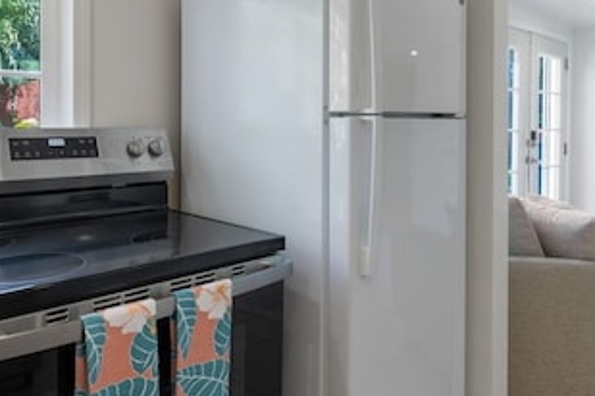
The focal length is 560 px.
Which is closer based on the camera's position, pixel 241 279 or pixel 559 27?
pixel 241 279

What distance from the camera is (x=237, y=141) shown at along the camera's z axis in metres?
1.75

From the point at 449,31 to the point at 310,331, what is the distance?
1.05 meters

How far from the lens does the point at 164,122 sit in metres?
1.99

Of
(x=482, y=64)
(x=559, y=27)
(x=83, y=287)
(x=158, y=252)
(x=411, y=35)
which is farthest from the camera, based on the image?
(x=559, y=27)

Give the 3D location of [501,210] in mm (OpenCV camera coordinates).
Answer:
(745, 36, 2089)

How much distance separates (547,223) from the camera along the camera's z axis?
2479 mm

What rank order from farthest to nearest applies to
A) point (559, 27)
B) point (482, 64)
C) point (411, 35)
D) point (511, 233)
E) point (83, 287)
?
point (559, 27) > point (511, 233) > point (482, 64) > point (411, 35) > point (83, 287)

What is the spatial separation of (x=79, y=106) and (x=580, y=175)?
212 inches

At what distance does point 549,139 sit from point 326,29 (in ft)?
15.6

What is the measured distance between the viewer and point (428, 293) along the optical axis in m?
1.84

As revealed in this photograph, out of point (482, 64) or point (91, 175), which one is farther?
point (482, 64)

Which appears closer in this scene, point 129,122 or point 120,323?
point 120,323

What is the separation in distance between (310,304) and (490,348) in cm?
87

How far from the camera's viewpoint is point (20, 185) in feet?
5.13

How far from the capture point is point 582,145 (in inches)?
225

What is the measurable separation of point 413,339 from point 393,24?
3.15ft

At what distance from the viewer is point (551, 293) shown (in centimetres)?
230

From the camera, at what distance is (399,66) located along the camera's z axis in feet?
5.23

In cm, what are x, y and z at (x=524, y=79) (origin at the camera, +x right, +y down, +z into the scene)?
(202, -107, 495)

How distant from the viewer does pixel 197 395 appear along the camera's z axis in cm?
129

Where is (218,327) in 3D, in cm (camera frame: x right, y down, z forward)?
(-18, 29, 130)

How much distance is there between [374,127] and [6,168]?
3.35ft
